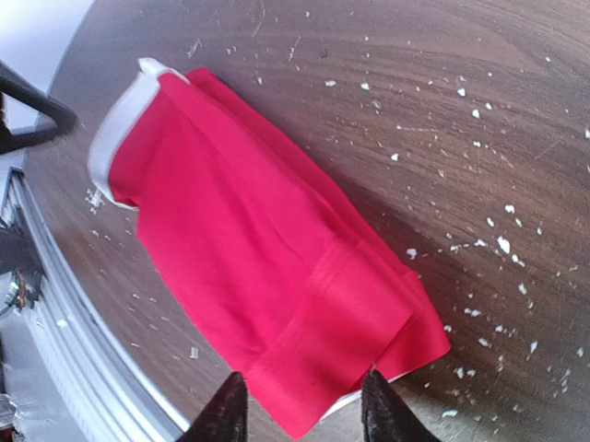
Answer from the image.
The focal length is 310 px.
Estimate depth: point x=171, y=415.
18.3 centimetres
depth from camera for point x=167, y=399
17.8 centimetres
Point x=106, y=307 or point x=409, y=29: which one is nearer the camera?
point x=409, y=29
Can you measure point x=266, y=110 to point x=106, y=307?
20.0 centimetres
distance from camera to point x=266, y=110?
16.6 centimetres
